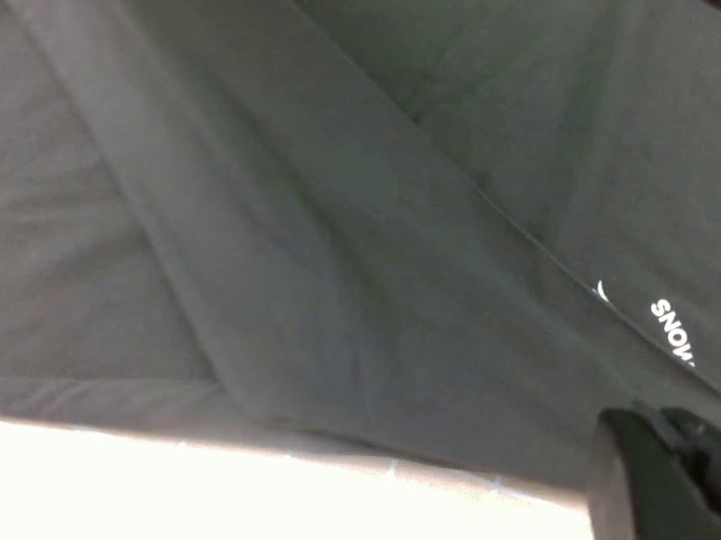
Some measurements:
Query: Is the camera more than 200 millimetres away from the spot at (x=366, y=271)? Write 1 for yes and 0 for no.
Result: 1
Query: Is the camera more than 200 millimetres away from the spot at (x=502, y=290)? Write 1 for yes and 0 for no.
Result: 1
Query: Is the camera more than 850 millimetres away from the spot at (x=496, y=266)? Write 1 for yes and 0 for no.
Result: 0
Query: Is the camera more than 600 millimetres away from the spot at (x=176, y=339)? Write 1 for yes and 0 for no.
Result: 0
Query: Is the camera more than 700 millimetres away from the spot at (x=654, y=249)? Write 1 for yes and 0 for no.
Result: 0
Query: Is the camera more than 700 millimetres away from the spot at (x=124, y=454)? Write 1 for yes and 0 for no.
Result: 0
